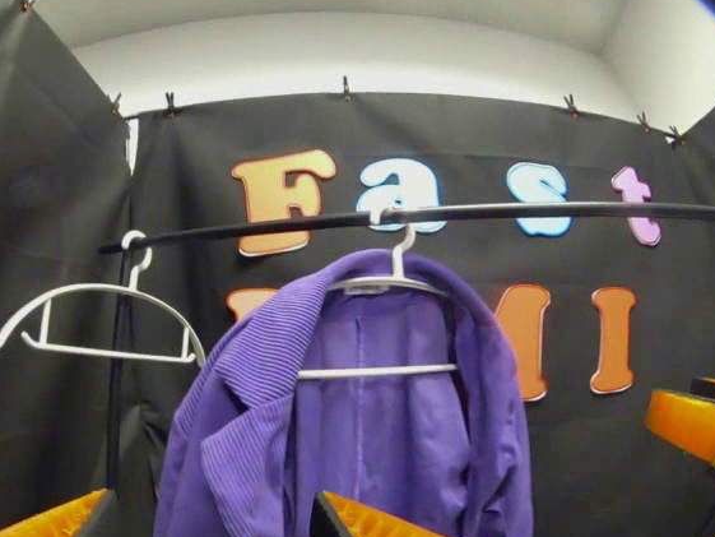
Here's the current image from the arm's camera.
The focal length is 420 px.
The depth at point <312, 114> is 118.3 centimeters.
The dark bar at <427, 216> appears at a camera distance of 44.6 centimeters.
The range from the camera to point <264, 211> is 108.2 centimeters.
Between point <569, 221> and point <149, 491>, the one closer to the camera is point <149, 491>.
